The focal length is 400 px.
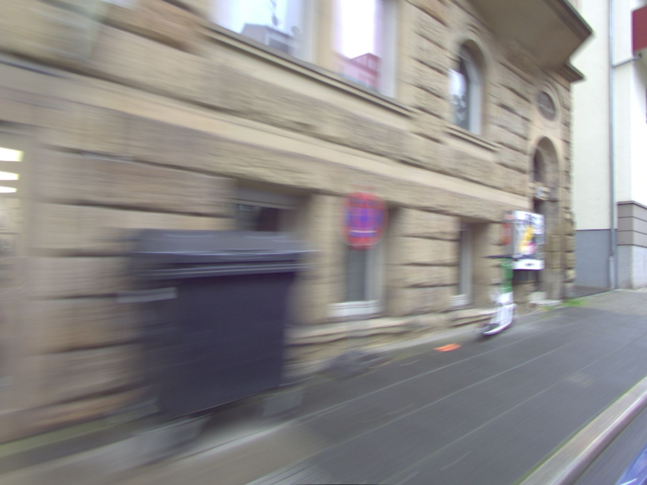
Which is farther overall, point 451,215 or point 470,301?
point 470,301

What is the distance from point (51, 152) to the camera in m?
3.06

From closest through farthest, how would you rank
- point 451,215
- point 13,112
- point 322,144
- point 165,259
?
point 165,259, point 13,112, point 322,144, point 451,215

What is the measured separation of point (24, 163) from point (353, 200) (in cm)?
269

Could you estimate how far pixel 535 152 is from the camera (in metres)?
9.04

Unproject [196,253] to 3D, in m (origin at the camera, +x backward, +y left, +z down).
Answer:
(-2.57, 0.79, 0.07)

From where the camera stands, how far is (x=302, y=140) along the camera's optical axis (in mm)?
4521

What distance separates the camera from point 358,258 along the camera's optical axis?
6197mm

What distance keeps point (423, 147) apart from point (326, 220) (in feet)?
7.00

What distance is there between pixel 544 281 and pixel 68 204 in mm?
9285

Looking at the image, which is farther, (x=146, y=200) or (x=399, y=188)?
(x=399, y=188)

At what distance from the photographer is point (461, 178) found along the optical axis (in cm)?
640

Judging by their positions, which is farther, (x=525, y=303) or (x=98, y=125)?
(x=525, y=303)

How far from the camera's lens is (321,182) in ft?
15.0

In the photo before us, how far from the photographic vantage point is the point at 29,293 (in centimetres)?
296

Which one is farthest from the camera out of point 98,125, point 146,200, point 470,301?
point 470,301

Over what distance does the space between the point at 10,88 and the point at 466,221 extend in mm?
6591

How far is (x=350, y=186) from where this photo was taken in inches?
185

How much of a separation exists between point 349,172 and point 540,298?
6229 millimetres

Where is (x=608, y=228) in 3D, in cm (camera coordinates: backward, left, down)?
(-1261, -927, -43)

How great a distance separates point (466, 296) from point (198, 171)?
17.8 ft

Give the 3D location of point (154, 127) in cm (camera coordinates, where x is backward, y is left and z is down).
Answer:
(-350, 144, -95)

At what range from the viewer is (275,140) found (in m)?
4.27
